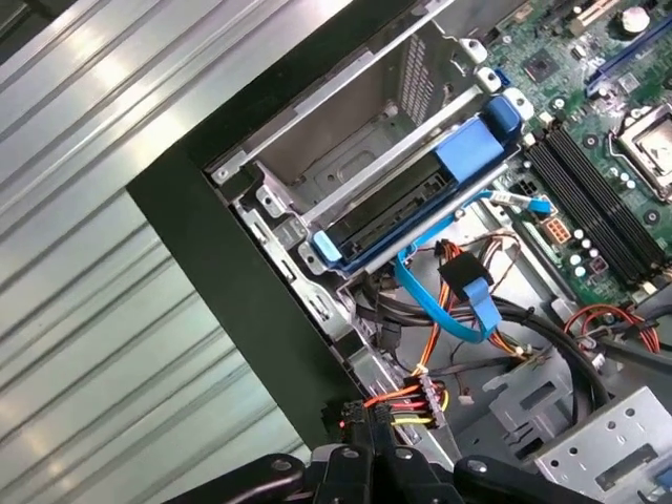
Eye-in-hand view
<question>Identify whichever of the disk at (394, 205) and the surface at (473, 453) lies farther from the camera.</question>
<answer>surface at (473, 453)</answer>
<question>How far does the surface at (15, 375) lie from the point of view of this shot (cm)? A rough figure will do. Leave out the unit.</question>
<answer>40</answer>
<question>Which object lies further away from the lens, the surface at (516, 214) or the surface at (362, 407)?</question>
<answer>surface at (516, 214)</answer>
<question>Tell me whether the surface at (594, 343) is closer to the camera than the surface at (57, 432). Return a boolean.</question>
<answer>True</answer>
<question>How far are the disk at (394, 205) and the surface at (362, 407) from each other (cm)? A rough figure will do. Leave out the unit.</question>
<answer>10</answer>
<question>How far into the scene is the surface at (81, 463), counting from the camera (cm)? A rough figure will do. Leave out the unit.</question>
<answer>39</answer>
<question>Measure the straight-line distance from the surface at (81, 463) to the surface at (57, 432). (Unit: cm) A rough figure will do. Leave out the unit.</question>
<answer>4</answer>
